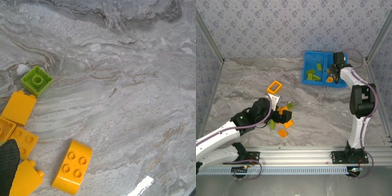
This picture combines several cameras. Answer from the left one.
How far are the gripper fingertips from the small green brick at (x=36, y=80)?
About 8.1 inches from the small green brick at (x=36, y=80).

